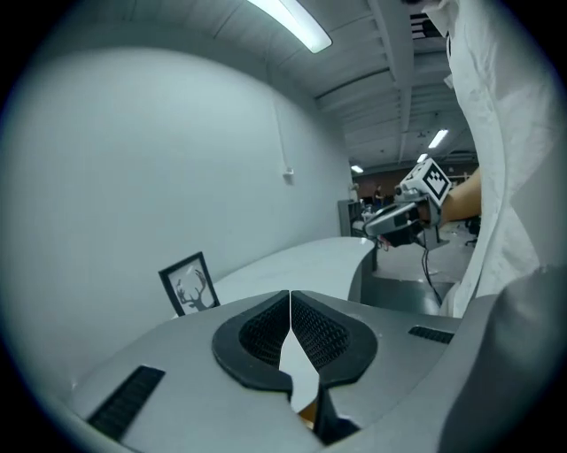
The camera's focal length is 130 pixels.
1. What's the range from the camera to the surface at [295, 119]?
Approximately 1.152 m
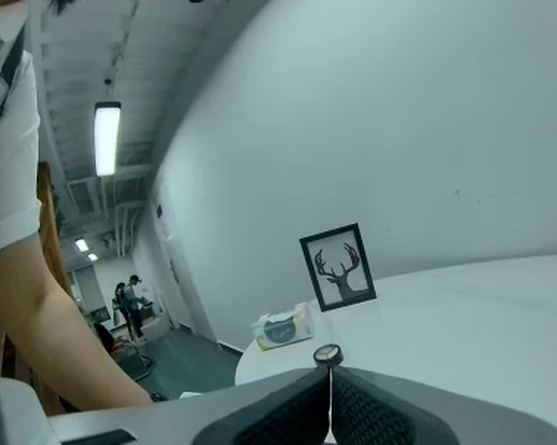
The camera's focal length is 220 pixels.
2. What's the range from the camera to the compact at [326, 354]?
Approximately 0.320 m
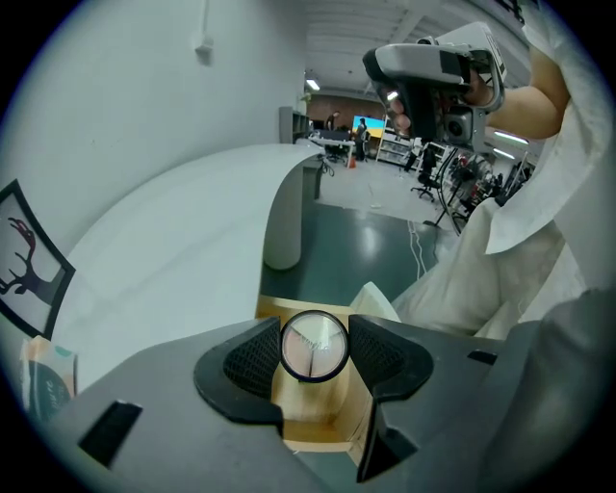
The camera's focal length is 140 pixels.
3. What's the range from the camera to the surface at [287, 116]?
Approximately 1.133 m
